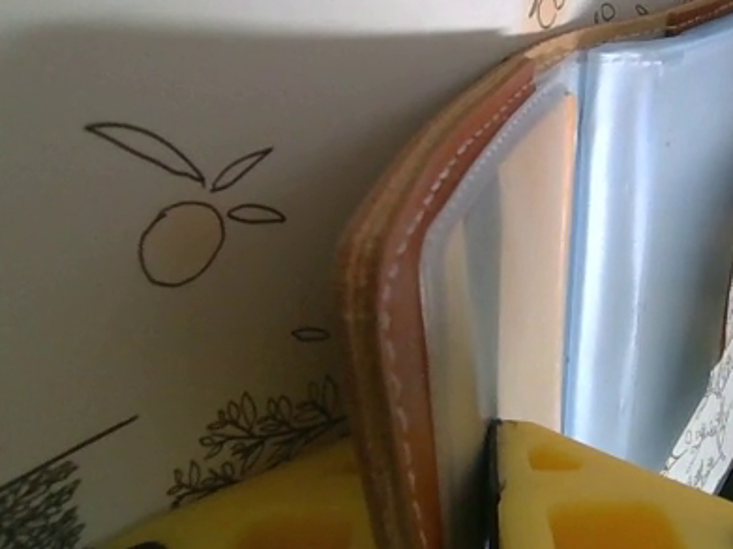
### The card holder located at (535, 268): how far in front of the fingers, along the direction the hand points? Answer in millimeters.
19 millimeters

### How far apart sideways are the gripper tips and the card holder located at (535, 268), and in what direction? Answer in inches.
0.5 inches right

